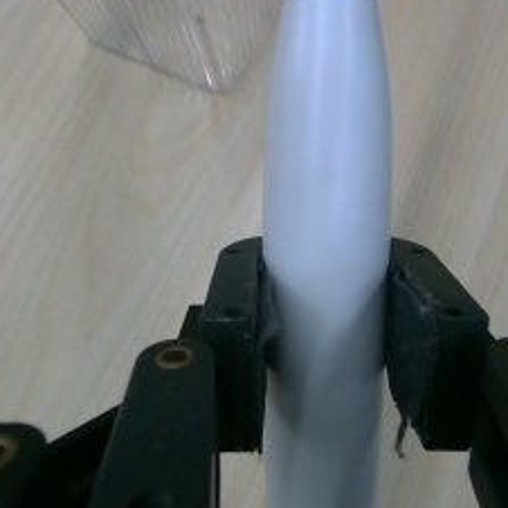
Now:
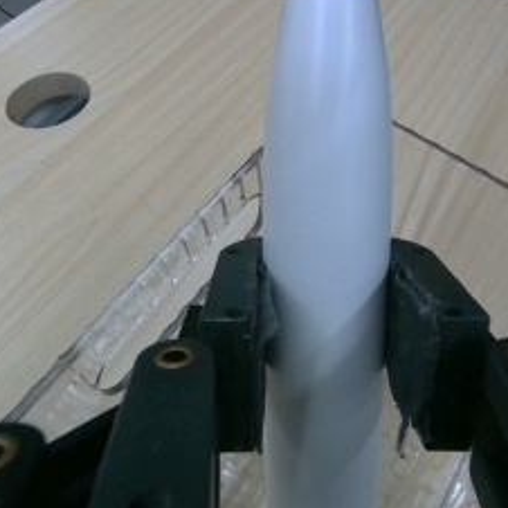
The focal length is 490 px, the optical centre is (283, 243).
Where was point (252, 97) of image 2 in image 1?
out of view
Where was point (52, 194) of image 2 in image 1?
out of view
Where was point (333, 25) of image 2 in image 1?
moved
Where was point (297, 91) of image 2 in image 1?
moved
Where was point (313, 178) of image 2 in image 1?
moved
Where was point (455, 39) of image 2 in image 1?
out of view
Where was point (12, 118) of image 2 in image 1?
out of view
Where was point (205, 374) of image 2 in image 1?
on the gripper
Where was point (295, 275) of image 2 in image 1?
moved
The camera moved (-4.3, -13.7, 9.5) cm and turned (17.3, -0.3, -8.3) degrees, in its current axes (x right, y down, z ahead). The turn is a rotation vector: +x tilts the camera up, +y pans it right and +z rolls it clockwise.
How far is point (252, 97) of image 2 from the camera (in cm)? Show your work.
In image 1: out of view, so can't triangulate
Estimated depth ≈ 28.9 cm
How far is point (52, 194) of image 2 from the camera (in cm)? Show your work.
In image 1: out of view, so can't triangulate
Estimated depth ≈ 24.9 cm
